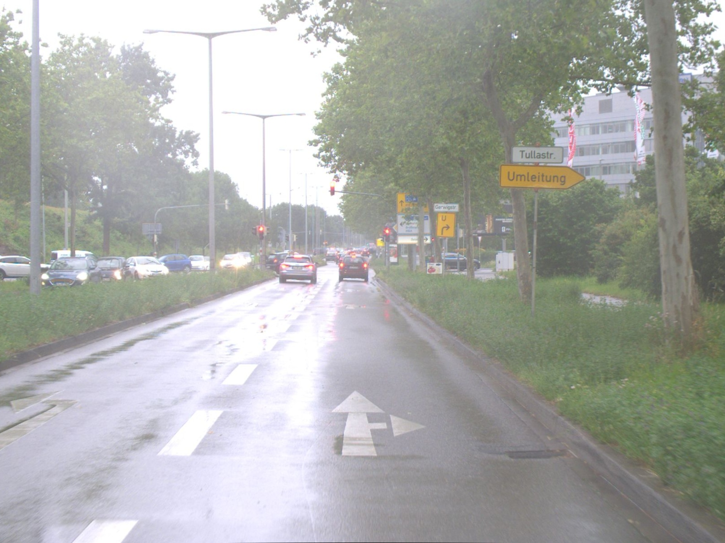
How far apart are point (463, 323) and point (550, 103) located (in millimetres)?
8405

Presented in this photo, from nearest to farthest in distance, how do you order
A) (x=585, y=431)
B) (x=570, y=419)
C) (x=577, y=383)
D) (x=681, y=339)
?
(x=585, y=431) < (x=570, y=419) < (x=577, y=383) < (x=681, y=339)

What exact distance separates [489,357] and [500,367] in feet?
6.00

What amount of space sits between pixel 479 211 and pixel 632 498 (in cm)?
3891

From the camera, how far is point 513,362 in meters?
18.9

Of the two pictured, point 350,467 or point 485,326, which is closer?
point 350,467

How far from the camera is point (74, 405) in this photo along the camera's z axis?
48.9ft

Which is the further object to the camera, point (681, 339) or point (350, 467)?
point (681, 339)

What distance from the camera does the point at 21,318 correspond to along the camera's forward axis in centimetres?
2236

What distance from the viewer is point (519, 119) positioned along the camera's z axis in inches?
1320

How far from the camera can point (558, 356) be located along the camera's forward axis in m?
17.2

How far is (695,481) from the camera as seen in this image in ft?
28.3

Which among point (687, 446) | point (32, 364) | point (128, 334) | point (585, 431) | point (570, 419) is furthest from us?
point (128, 334)

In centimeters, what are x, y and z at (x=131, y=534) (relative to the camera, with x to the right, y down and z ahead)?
(-124, 140, 834)

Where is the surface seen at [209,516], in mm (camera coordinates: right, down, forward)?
(-868, 1378, 8791)

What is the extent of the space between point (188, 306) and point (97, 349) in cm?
1574

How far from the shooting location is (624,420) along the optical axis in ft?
36.0

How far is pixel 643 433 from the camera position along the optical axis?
10178 mm

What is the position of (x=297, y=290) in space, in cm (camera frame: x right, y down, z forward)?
(-326, 96, 7862)

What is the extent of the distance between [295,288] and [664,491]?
69.3 metres

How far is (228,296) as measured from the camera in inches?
1964

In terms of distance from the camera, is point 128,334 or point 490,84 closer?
point 128,334

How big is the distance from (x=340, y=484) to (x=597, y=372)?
16.5ft
